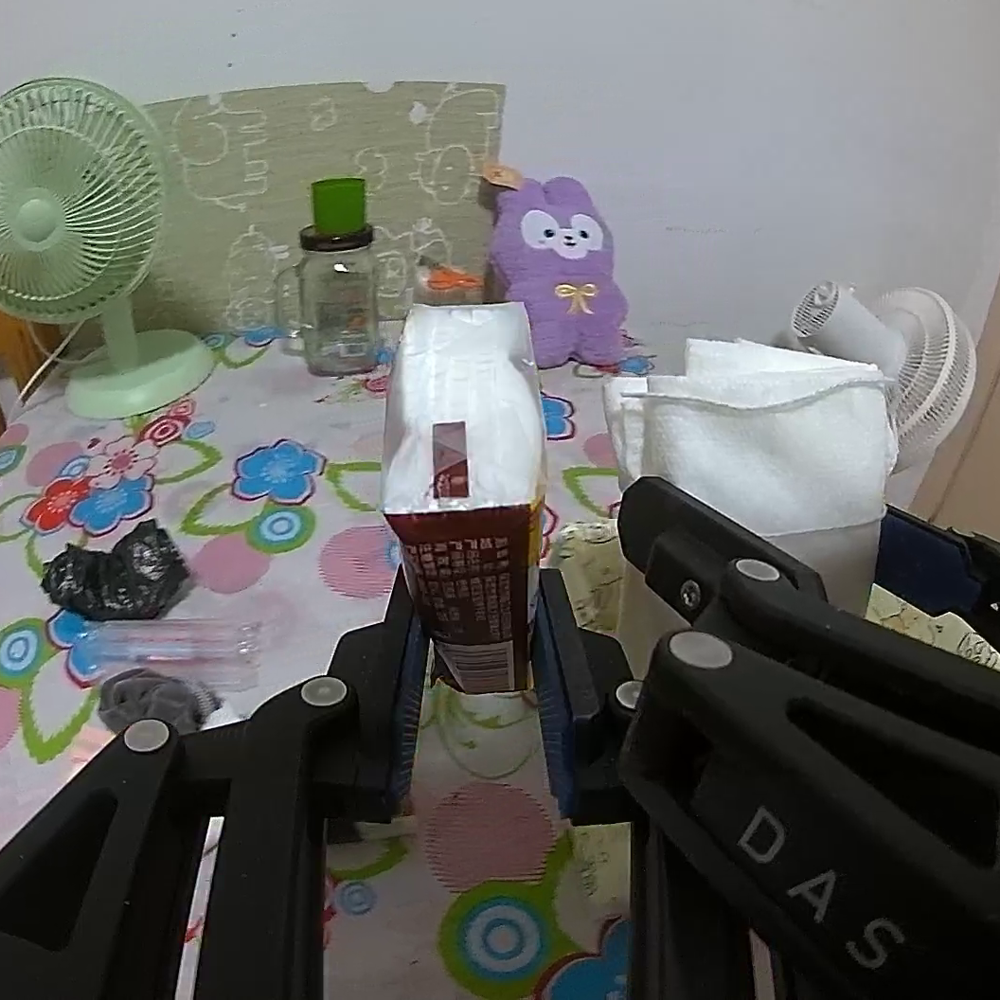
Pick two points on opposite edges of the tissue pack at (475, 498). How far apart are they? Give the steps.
True size ≈ 2.2 cm
Edge pixels: (382, 498), (543, 498)
Size in the image = 543 - 382 = 161 px
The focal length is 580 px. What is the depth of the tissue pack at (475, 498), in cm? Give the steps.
Depth = focal length * true size / size in the image = 580 * 2.2 / 161 = 7.9 cm
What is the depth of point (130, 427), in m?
0.476
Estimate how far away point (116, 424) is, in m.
0.481
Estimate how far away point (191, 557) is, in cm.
35.0
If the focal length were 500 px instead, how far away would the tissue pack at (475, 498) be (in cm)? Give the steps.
Depth = focal length * true size / size in the image = 500 * 2.2 / 161 = 6.8 cm
